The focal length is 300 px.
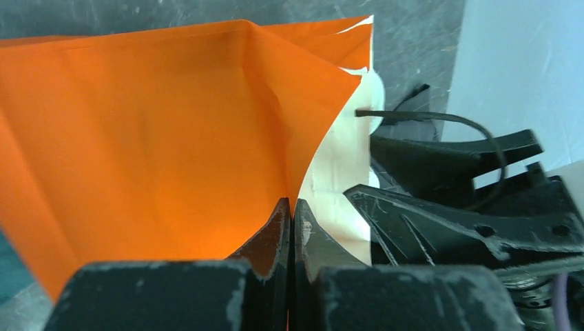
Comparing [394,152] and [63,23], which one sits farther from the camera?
[63,23]

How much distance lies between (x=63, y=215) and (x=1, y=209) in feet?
0.131

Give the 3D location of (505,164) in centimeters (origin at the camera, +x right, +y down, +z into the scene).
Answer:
(14.8, -0.1, 21.0)

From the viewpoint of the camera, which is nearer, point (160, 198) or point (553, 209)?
point (553, 209)

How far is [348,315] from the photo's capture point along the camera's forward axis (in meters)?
0.030

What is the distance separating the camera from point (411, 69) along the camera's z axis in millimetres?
591

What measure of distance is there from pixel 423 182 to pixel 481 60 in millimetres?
597

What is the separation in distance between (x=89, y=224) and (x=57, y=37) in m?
0.163

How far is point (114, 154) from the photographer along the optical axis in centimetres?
24.0

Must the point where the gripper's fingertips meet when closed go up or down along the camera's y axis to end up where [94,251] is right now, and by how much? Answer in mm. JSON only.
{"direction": "down", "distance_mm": 54}

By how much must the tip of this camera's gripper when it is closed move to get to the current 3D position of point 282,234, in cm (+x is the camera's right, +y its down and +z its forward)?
(-0.3, 0.4, -5.2)

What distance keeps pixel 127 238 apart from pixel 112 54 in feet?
0.494

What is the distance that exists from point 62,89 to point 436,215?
27.4 centimetres

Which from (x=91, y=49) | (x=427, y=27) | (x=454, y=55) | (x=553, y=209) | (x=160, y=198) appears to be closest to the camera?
(x=553, y=209)

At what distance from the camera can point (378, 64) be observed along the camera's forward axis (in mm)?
529

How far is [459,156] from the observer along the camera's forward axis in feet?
0.721

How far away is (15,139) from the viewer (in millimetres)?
218

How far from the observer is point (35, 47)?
214 mm

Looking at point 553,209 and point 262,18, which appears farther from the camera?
point 262,18

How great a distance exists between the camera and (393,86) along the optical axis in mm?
569

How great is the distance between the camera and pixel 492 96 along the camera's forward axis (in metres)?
0.672

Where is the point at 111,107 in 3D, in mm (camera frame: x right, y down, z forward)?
(-144, -46, 230)

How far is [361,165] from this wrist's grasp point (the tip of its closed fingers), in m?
0.106

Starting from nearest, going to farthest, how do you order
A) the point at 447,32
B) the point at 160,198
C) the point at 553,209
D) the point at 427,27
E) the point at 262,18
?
1. the point at 553,209
2. the point at 160,198
3. the point at 262,18
4. the point at 427,27
5. the point at 447,32

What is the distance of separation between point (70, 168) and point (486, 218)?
0.965 feet

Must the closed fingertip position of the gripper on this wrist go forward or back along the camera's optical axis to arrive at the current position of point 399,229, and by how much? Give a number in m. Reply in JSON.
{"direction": "forward", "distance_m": 0.035}

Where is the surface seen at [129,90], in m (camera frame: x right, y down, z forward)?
(-0.129, -0.059, 0.229)
